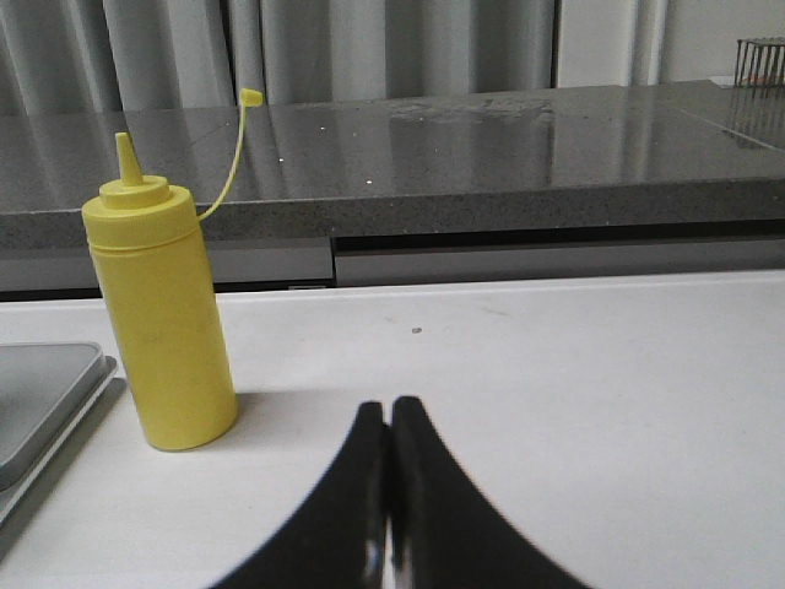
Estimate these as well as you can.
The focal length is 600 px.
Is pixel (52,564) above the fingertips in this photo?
No.
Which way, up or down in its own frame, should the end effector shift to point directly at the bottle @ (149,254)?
Down.
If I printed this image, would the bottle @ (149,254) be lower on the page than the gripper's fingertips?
No.
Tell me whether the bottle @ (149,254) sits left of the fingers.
Yes.
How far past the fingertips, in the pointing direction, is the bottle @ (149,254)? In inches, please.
8.7 inches.
